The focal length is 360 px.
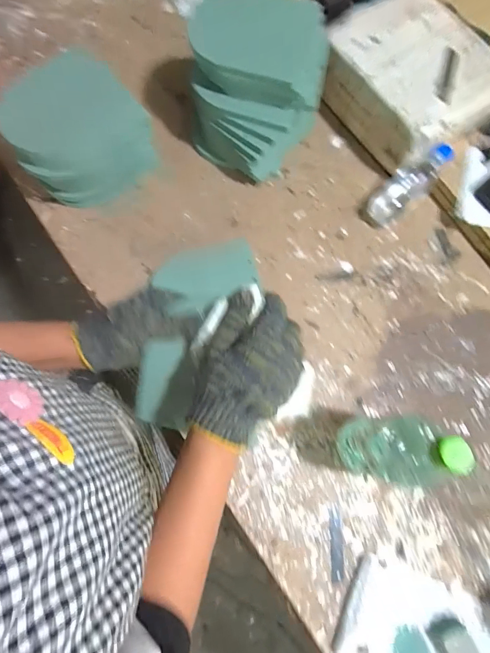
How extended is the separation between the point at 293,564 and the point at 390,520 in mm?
150

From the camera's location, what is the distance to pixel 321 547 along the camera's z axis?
0.491 metres

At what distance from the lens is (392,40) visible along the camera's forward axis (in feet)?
1.987

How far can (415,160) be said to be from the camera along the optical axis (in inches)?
23.46

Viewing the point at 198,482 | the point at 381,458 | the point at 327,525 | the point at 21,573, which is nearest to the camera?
the point at 21,573

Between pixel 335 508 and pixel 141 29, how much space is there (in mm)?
931

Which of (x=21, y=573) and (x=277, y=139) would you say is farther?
(x=277, y=139)

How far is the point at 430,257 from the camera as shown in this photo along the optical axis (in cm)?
62.9

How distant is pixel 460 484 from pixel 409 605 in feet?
0.581

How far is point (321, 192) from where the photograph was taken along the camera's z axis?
2.084 ft

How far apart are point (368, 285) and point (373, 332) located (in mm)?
80

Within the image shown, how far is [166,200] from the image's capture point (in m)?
0.606

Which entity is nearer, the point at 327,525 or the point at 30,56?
the point at 327,525

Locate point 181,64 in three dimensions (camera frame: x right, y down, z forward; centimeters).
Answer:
(-12.5, -49.9, 70.0)

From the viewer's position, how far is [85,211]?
60.4 centimetres

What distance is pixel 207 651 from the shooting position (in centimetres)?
120.3

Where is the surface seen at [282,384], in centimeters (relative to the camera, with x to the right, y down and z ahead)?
(3.4, 5.5, 33.9)

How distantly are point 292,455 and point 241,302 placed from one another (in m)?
0.282

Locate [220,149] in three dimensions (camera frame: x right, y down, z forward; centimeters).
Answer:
(-4.5, -30.0, 62.3)

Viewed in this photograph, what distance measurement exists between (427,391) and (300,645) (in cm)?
109.8

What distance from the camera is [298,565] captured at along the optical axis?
1.584 ft

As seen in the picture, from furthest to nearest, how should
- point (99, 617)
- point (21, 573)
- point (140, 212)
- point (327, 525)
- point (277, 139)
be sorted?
point (140, 212), point (277, 139), point (327, 525), point (99, 617), point (21, 573)

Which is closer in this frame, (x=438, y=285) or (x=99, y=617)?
(x=99, y=617)
